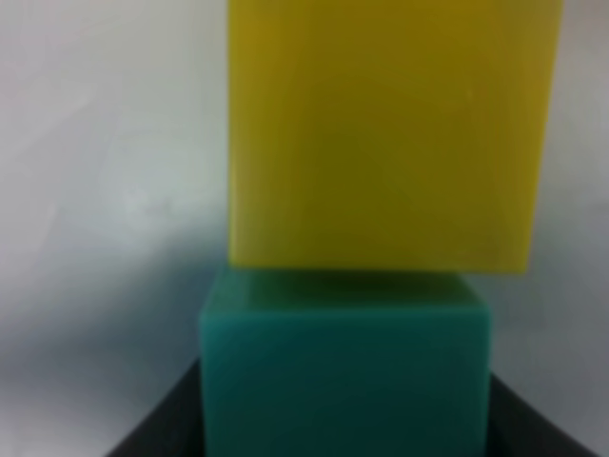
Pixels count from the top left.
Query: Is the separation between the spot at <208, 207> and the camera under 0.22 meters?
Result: yes
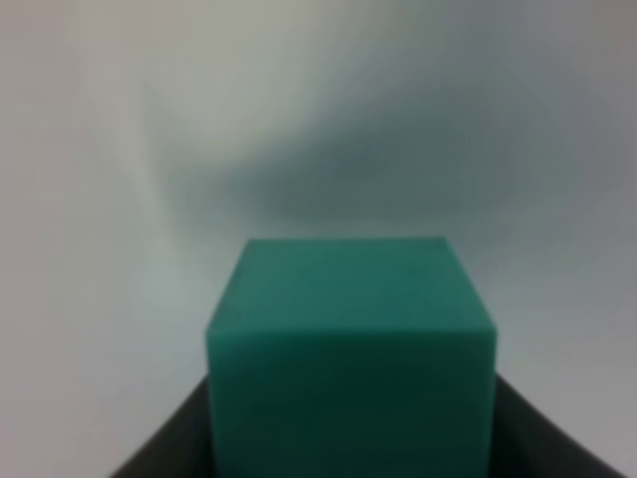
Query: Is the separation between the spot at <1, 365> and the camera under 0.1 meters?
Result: no
